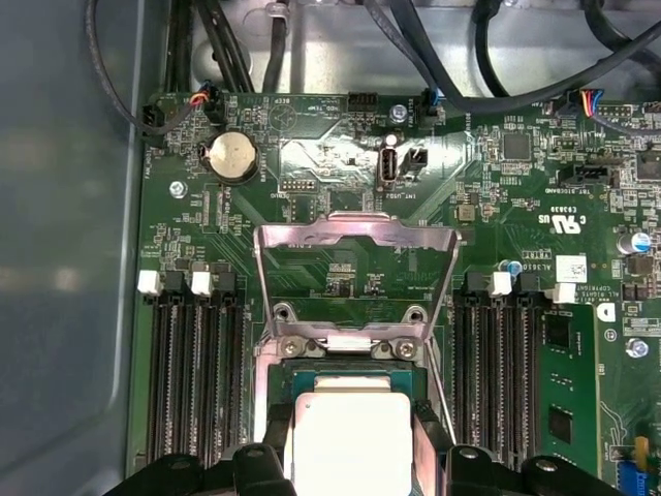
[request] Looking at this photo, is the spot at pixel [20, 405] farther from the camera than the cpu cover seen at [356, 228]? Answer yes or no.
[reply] No.
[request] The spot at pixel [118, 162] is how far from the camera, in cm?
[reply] 16.2 cm.
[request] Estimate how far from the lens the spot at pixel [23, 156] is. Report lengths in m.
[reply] 0.113 m.
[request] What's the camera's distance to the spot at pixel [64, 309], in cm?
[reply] 13.1 cm.
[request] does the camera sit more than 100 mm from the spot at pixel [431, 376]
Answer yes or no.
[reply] Yes.
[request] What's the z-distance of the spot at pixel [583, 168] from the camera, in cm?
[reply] 16.6 cm.
